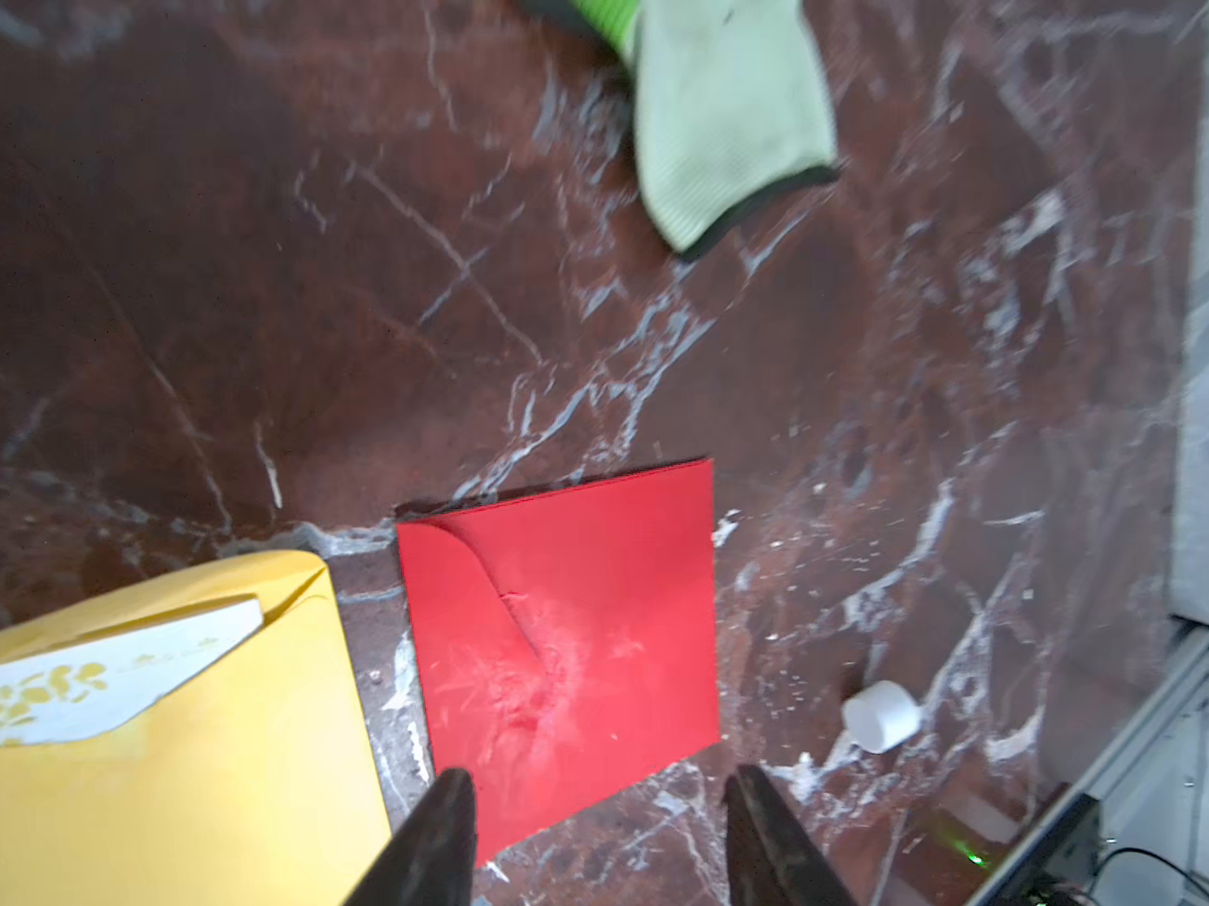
Is the small white cap at pixel (883,720) the wrong answer to 'which is more to the right in this image, the small white cap at pixel (883,720) or the red envelope at pixel (563,591)?'
No

If the red envelope at pixel (563,591) were used as a stand-in for the size of the small white cap at pixel (883,720), would that underestimate or overestimate the size of the small white cap at pixel (883,720)?
Overestimate

If every pixel's x were replaced by width minus x, which side would the small white cap at pixel (883,720) land on, right or left?
Left

Should the robot plan a narrower path for the red envelope at pixel (563,591) than for the small white cap at pixel (883,720)?
No

